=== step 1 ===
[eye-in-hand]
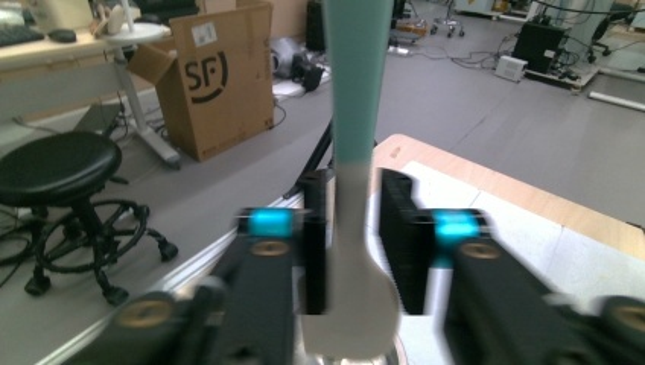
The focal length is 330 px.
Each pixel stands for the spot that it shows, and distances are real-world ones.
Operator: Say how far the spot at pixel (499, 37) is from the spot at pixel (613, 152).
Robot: 8.5 ft
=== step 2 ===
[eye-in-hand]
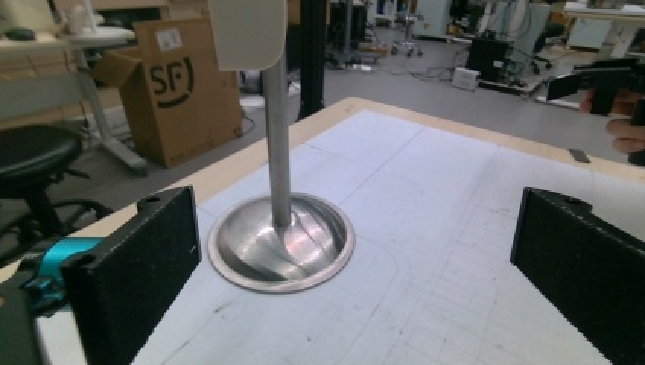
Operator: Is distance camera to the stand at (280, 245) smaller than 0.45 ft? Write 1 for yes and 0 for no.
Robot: 0
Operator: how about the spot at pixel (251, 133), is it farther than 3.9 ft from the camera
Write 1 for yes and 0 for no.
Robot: 1
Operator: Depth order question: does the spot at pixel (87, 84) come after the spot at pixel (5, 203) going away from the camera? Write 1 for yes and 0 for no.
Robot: 1
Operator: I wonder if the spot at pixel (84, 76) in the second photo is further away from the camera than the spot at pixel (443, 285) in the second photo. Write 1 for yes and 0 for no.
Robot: 1
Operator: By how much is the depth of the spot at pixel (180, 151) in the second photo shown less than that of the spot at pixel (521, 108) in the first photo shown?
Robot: 2.3 ft
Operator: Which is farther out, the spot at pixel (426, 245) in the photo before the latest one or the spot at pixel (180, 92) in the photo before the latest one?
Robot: The spot at pixel (180, 92) in the photo before the latest one
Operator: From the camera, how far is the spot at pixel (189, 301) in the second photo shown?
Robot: 0.9 ft
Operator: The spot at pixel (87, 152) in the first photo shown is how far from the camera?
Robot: 3.1 ft
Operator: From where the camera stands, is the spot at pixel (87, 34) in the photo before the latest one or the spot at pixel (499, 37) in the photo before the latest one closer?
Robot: The spot at pixel (87, 34) in the photo before the latest one
